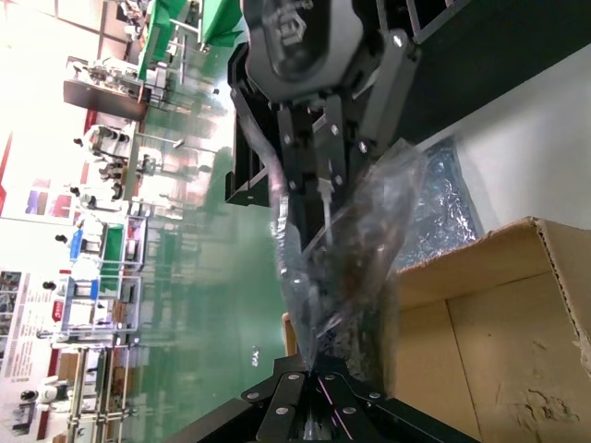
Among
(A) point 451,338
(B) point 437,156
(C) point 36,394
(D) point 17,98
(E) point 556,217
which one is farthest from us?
(D) point 17,98

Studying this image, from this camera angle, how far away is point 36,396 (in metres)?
5.874

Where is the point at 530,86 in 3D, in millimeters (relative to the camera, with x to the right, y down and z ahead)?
(258, -145, 389)

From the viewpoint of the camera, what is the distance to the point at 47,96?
6.702m

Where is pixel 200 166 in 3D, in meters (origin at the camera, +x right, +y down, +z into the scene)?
(-1.134, -0.654, 4.457)

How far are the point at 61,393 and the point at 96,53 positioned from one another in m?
6.141

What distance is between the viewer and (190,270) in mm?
4240

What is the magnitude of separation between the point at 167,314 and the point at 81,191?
3.135 metres

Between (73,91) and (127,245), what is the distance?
311.6 cm

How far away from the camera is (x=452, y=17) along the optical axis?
0.312 metres

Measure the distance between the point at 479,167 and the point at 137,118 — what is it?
7817 mm

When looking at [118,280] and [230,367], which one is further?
[118,280]

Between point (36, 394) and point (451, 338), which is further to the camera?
point (36, 394)

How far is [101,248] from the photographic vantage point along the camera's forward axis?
19.782 feet

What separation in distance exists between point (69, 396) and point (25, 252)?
256.3 cm

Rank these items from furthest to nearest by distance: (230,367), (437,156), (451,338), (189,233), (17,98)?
(17,98) → (189,233) → (230,367) → (437,156) → (451,338)

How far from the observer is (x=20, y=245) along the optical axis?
622.3 centimetres

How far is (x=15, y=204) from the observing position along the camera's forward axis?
20.657 ft

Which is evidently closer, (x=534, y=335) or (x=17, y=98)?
(x=534, y=335)

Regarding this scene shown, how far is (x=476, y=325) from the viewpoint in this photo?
402 mm

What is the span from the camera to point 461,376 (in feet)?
1.343

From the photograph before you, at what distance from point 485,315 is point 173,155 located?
588.3 centimetres

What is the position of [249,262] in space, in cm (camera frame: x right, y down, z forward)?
(-34.9, 34.6, 293.2)
